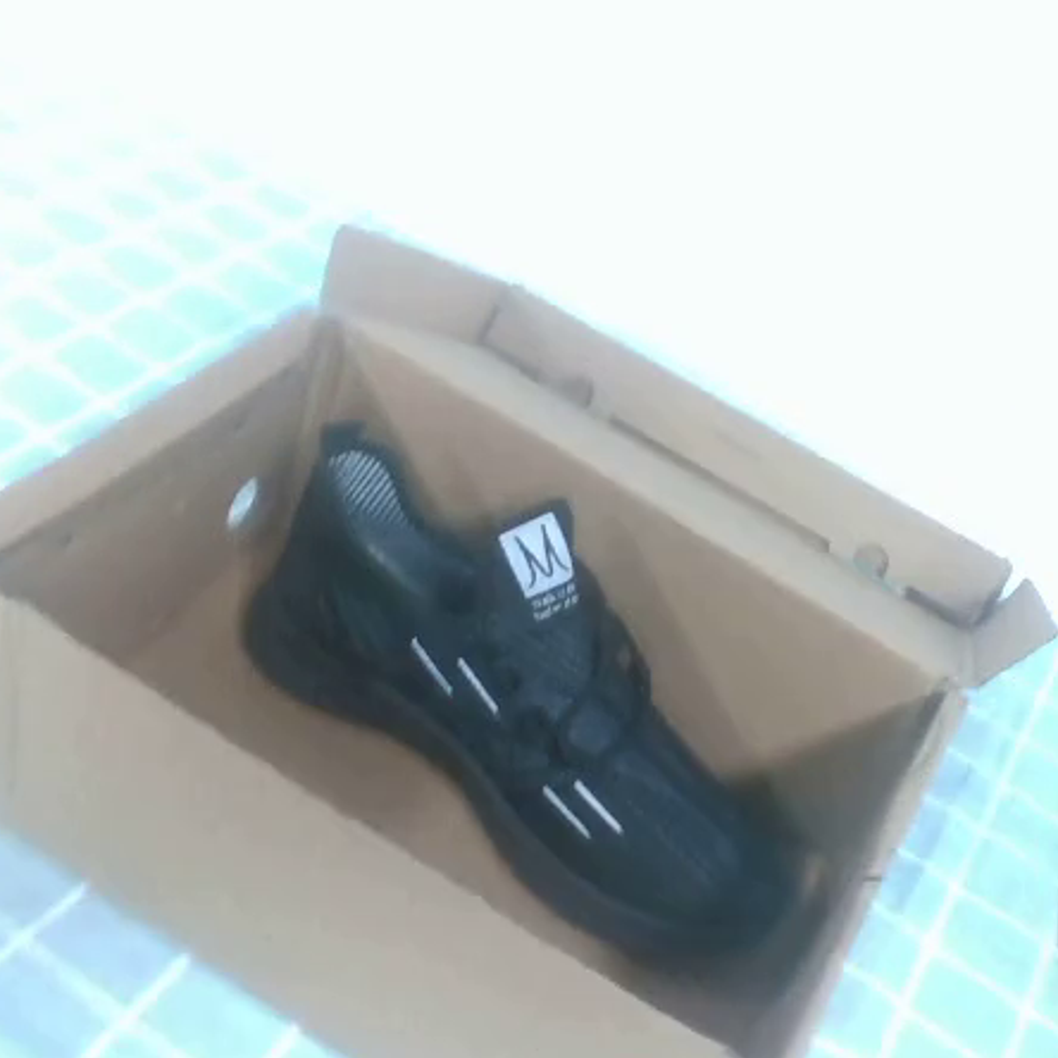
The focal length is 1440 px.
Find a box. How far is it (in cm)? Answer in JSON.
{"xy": [179, 780], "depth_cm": 46.4}
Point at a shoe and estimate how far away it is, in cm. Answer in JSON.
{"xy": [515, 699], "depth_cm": 57.6}
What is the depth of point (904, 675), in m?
0.58
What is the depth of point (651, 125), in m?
0.76
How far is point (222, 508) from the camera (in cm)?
64.4
